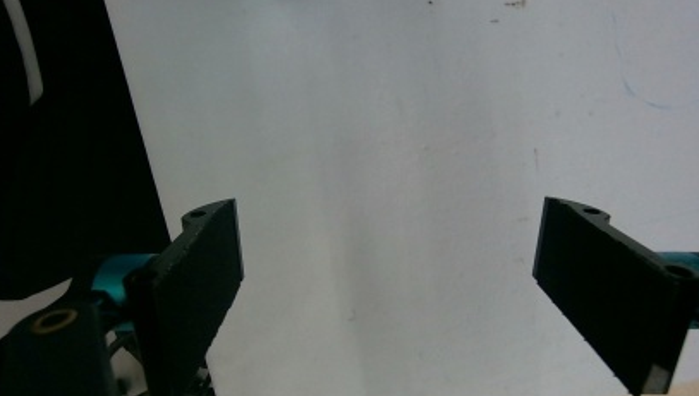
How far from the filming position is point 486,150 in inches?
9.24

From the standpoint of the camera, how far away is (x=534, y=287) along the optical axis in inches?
9.74

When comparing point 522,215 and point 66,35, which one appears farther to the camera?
point 66,35

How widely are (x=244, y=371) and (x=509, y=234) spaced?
19.4 centimetres

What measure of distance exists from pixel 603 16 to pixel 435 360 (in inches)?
9.62

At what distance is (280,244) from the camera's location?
0.235 m

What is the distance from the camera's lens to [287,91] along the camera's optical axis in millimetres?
224

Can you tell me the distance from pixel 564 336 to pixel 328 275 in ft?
0.544

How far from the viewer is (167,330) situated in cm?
6.7

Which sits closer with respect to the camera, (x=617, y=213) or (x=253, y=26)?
(x=253, y=26)

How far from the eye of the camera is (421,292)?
0.243m

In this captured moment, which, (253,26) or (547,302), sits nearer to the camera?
(253,26)

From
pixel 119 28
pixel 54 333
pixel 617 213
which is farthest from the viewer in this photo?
pixel 617 213

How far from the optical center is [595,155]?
0.239 m

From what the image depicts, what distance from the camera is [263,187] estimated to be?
0.230 meters

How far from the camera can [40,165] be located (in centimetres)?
29.4

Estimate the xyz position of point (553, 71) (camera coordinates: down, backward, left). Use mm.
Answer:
(-79, -231, -128)

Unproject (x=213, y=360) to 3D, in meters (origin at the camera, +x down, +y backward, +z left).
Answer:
(0.106, -0.242, 0.088)

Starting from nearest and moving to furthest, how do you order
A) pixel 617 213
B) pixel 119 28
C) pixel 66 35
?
pixel 119 28
pixel 617 213
pixel 66 35

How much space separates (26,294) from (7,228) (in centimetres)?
7.6

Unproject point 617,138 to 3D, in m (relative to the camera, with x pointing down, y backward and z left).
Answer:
(-0.039, -0.239, -0.172)

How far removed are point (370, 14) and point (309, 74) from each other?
0.166ft

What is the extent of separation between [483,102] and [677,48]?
12.9 cm
